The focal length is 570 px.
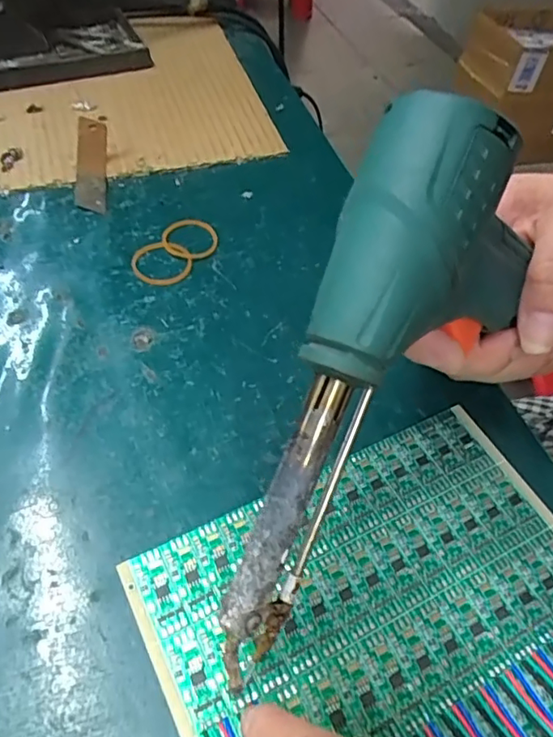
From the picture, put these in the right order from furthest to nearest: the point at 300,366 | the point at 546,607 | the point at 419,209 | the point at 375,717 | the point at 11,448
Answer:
the point at 300,366, the point at 11,448, the point at 546,607, the point at 375,717, the point at 419,209

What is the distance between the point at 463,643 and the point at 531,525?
59mm

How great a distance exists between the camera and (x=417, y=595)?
0.702 ft

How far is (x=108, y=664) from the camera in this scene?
19.6 centimetres

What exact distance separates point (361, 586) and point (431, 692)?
0.041 meters

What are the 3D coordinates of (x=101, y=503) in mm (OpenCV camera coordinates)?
(-71, 55, 232)

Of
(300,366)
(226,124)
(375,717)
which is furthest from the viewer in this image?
(226,124)

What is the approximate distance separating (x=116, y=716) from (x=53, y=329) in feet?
0.576

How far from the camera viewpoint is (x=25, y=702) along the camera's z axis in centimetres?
18.7

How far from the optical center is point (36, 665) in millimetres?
193

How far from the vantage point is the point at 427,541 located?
22.7cm

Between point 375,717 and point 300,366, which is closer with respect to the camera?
point 375,717

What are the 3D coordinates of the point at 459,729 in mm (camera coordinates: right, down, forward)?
(61, 120, 188)

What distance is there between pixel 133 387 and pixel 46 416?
0.132ft

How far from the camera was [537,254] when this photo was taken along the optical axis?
0.214 m

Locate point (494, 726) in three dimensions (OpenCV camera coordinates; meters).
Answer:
(0.073, 0.120, 0.189)

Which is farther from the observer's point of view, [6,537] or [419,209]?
[6,537]

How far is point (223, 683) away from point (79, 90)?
0.391 meters

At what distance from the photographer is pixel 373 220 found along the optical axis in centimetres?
16.8

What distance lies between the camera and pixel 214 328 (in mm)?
293

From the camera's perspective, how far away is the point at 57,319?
0.944 feet

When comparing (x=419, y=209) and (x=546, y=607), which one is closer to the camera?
(x=419, y=209)
